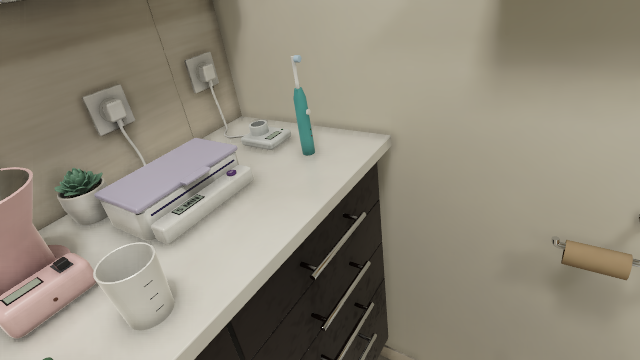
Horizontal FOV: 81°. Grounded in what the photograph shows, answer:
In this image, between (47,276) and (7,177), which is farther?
(7,177)

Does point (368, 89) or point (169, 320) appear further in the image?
point (368, 89)

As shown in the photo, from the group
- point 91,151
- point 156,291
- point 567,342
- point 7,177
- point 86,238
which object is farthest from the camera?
point 567,342

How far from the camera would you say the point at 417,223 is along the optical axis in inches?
38.00

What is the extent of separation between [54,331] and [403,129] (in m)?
0.718

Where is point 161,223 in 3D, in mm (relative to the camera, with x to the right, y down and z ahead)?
(-263, 72, 622)

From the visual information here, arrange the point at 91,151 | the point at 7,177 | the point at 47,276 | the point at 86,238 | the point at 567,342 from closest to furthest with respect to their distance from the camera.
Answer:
1. the point at 47,276
2. the point at 7,177
3. the point at 86,238
4. the point at 91,151
5. the point at 567,342

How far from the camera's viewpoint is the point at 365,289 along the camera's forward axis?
987 mm

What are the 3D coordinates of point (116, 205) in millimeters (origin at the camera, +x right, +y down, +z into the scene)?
(-341, 43, 630)

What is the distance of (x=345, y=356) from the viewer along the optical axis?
955mm

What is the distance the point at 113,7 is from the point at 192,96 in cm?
25.8

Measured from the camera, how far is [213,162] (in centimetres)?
71.6

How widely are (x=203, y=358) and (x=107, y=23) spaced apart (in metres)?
0.667

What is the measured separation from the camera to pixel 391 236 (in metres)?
1.038

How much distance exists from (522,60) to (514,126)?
0.408 feet

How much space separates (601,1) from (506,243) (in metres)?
0.505

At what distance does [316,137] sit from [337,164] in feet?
0.507

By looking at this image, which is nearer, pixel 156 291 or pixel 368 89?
pixel 156 291

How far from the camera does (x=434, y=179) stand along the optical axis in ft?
2.858

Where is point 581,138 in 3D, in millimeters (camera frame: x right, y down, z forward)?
(463, -73, 665)

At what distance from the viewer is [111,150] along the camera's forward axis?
0.812m

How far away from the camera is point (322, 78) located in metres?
0.898

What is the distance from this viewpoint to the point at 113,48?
2.549 ft
